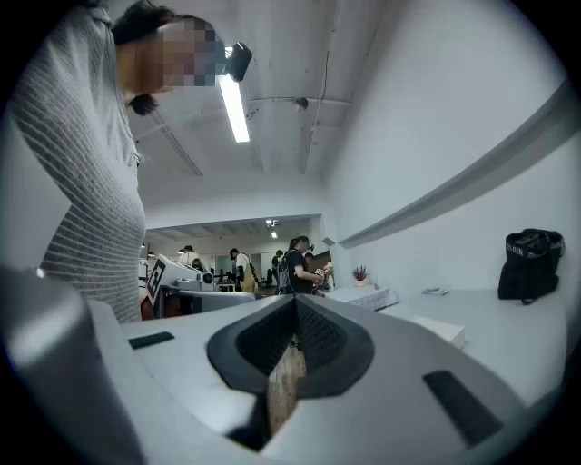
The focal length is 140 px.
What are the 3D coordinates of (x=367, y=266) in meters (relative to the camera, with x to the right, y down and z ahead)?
(1.061, 0.543, 1.804)

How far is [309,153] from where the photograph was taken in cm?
239.1

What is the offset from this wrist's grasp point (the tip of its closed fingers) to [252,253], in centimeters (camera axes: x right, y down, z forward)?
(-148.7, 84.4, 468.9)

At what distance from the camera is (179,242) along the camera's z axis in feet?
15.395

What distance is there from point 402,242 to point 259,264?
14.300 feet

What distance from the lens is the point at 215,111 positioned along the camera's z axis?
145.6 cm

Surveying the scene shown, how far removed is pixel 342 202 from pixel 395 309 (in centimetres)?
174.8

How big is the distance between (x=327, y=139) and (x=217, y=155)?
2168 mm

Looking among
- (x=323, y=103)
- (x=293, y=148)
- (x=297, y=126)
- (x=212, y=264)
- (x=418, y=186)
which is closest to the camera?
(x=418, y=186)

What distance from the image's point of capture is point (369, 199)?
1.433 m

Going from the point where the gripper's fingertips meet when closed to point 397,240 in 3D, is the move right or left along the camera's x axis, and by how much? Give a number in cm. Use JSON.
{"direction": "right", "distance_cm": 107.6}

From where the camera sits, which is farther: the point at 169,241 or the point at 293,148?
the point at 169,241

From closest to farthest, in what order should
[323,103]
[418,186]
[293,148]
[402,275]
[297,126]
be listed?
[418,186]
[402,275]
[323,103]
[297,126]
[293,148]

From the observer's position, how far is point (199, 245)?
15.571 feet

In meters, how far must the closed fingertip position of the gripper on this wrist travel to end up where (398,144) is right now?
1.402

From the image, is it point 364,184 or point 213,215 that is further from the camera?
point 213,215

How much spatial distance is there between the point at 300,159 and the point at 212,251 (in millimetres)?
4456

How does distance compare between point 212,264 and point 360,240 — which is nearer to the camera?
point 360,240

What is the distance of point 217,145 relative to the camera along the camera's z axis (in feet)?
7.044

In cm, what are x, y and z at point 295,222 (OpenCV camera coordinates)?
(5.8, -23.4, 511.4)

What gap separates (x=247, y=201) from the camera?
2757 mm

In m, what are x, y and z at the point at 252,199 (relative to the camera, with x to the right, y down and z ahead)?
(-0.867, -0.630, 2.774)

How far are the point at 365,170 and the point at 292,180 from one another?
5.885 ft

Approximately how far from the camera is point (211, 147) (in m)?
2.157

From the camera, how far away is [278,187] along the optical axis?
113.13 inches

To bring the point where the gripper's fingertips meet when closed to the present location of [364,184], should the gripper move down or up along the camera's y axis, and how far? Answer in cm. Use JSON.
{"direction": "up", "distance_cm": 58.8}

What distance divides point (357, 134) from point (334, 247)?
1.971 m
